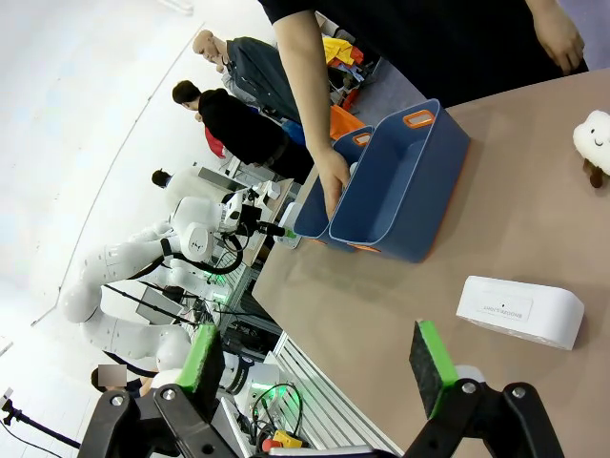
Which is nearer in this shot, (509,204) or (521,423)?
(521,423)

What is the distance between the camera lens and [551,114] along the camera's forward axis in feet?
1.30

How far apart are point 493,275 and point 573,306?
15.7cm

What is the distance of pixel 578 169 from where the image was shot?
332 millimetres

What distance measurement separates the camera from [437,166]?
20.10 inches

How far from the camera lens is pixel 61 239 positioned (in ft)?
12.57

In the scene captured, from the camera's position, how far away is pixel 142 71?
391.1 cm

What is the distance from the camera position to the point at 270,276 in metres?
1.14

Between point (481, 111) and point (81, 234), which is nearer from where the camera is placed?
point (481, 111)

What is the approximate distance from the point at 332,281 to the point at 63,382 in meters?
4.63

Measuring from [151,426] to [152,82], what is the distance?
4872 millimetres

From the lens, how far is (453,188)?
0.53 metres

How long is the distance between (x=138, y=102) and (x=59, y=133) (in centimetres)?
118.1

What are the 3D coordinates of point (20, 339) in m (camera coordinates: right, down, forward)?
(-3.874, 1.404, 3.373)

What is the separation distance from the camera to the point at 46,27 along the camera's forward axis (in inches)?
124.87

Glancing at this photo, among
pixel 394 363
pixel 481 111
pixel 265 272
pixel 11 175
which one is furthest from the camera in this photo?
pixel 11 175

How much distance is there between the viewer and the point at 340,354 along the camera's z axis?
1.990 ft

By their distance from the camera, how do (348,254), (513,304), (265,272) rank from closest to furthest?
(513,304) → (348,254) → (265,272)

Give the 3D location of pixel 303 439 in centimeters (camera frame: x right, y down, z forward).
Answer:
(-0.6, 54.2, 81.0)

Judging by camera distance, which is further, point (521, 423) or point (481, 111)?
point (481, 111)

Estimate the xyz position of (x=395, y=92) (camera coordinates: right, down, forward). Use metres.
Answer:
(0.872, -1.401, 3.097)

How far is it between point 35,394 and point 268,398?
4.29m

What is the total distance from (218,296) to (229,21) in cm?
401.2
